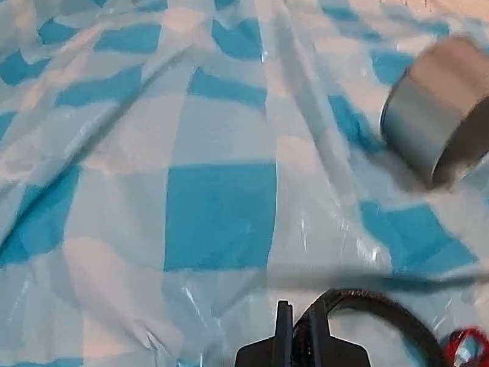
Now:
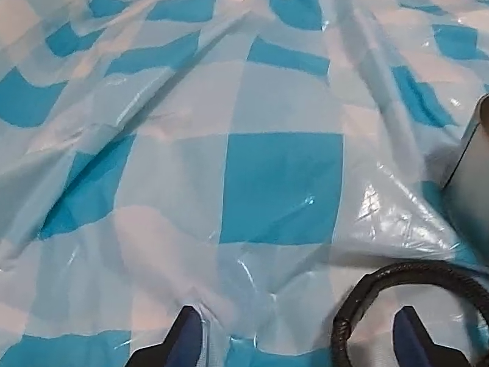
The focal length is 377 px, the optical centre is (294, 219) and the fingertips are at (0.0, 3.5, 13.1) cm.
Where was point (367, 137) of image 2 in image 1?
[302, 166]
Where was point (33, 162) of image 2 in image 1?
out of view
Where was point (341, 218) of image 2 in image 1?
[275, 244]
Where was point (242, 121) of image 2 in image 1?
[182, 154]
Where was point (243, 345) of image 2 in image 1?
out of view
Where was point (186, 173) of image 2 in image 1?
[130, 205]
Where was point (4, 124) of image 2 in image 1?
out of view
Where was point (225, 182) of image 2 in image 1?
[166, 213]
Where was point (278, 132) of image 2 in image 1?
[216, 164]
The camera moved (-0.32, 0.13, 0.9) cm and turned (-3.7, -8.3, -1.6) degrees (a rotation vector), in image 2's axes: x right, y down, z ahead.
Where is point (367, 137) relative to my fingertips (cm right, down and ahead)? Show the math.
Same point in image 1: (302, 166)
Lens distortion: small
Corrected for the turn = (302, 166) rotated by (3.7, 8.3, 1.6) degrees = (359, 141)
Shift in x = 359 - 367 = -8 px, too small to triangulate
Estimated depth ~ 18.3 cm
Right of the camera = (x - centre x) * depth / focal length = (367 - 294) * 18.3 / 377 = 3.5 cm
Down from the camera = (y - centre y) * depth / focal length = (137 - 219) * 18.3 / 377 = -4.0 cm
Offset = (right, down, depth) - fingertips = (3.5, -4.0, 18.3) - (0.0, 3.5, 13.1) = (3.5, -7.5, 5.2) cm
Between the fingers? no
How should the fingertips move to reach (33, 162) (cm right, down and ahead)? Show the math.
Same point in image 1: out of view, so can't triangulate
Estimated depth ~ 15.2 cm
Right of the camera ~ -12.9 cm
Down from the camera ~ -2.8 cm
Offset = (right, down, depth) - fingertips = (-12.9, -2.8, 15.2) - (0.0, 3.5, 13.1) = (-12.9, -6.3, 2.1) cm
Between the fingers? no
